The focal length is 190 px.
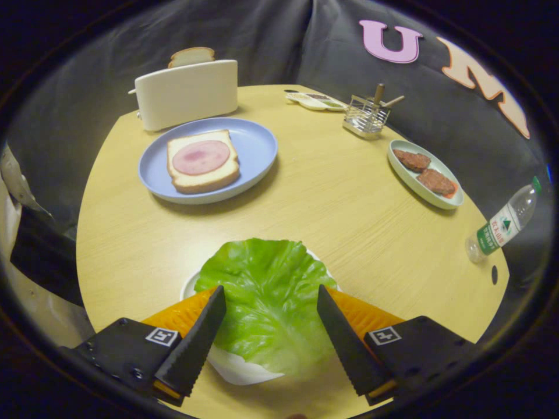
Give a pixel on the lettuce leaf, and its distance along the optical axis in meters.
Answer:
[267,302], 0.133 meters

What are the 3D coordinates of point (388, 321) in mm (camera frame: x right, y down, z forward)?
(63, 73, 78)

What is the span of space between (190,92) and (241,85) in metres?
0.61

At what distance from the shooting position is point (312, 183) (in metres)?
0.28

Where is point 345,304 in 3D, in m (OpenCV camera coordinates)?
(0.045, 0.073, 0.109)

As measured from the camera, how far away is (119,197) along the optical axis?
0.22 metres

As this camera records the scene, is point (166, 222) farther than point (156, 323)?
Yes

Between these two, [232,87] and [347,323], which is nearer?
[347,323]

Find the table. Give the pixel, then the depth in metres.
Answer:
(343, 198), 0.265 metres

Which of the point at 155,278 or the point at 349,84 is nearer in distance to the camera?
the point at 155,278

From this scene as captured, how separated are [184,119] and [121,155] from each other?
0.16 m

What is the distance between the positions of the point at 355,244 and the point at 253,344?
173mm

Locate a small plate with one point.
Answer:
[232,366]

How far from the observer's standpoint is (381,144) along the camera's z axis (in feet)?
1.28

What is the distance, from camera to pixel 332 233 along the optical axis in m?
0.23

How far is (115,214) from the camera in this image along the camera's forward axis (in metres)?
0.20

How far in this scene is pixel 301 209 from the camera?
24.3cm

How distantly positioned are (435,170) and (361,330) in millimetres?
421

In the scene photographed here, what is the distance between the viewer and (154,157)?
0.25 metres

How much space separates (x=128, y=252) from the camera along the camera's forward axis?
17.2 centimetres
